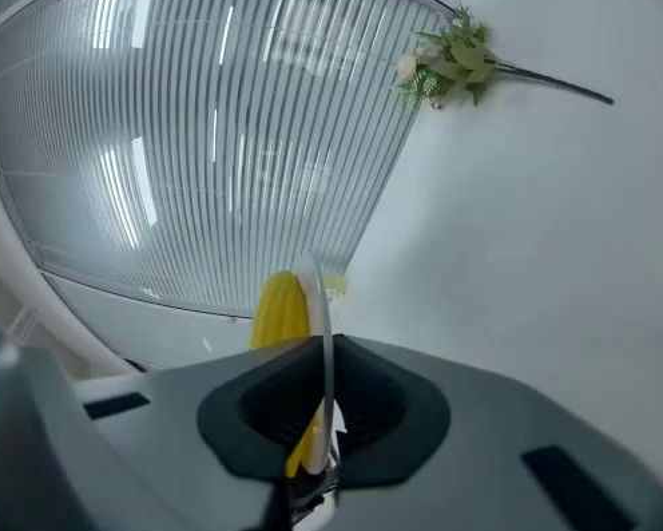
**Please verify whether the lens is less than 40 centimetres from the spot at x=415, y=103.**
yes

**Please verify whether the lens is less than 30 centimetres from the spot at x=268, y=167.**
no

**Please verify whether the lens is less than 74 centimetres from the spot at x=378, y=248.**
yes

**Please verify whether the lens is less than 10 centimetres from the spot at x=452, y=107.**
no

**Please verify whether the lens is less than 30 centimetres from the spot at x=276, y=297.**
yes

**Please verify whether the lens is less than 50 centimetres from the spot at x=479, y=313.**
yes

